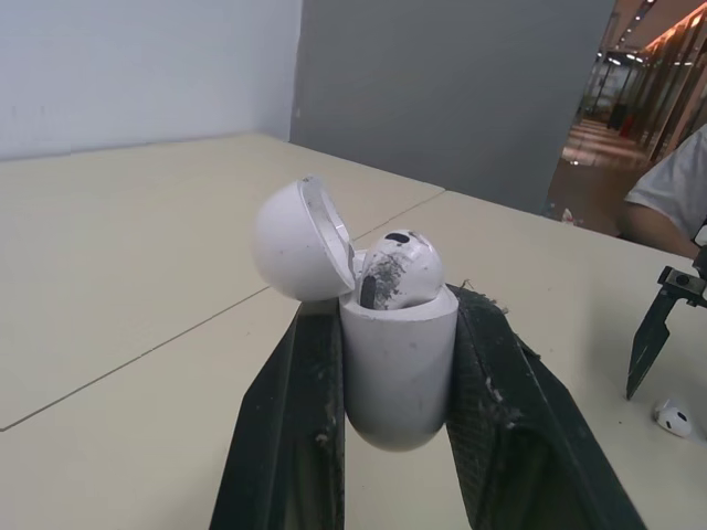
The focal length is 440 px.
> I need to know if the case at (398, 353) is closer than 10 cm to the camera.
yes
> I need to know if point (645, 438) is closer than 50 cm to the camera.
yes
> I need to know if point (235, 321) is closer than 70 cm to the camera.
yes
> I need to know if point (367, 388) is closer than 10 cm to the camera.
yes
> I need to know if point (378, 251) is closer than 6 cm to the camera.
no
